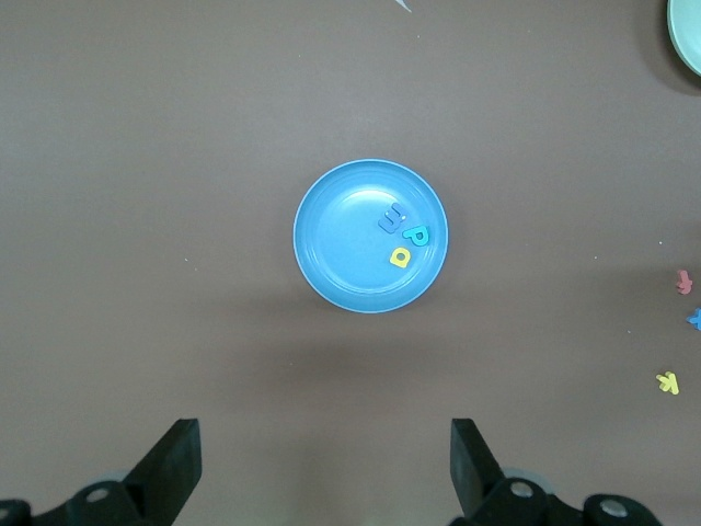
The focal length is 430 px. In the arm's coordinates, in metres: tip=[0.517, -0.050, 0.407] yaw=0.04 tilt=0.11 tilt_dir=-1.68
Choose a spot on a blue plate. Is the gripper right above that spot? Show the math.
Blue plate: at (329, 263)
Spot straight below the gripper: (351, 254)
Error right in the picture ≈ -0.029 m
Error up in the picture ≈ -0.011 m
Picture right, in the arm's axes = (cos(yaw), sin(yaw)) = (cos(0.04), sin(0.04)) = (0.999, 0.040)
Picture up, in the arm's axes = (-sin(yaw), cos(yaw)) = (-0.040, 0.999)
Move = error right × picture right + error up × picture up = -0.029 × (0.999, 0.040) + (-0.011) × (-0.040, 0.999) = (-0.029, -0.012) m
Goal = tip + move = (0.517, -0.050) + (-0.029, -0.012) = (0.488, -0.062) m
Length of the move = √((-0.029)² + (-0.012)²) = 0.031 m
Lined up (within 0.02 m)? 0.031 ≥ 0.02, so no
